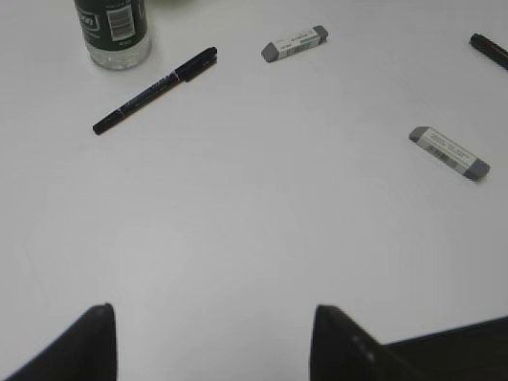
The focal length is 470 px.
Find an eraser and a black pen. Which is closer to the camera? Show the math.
Eraser: at (449, 152), depth ≈ 39.2 cm
Black pen: at (205, 59), depth ≈ 44.2 cm
Comparison: 39.2 < 44.2
Answer: eraser
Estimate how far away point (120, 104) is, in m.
0.43
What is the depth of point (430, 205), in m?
0.38
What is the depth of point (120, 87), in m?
0.44
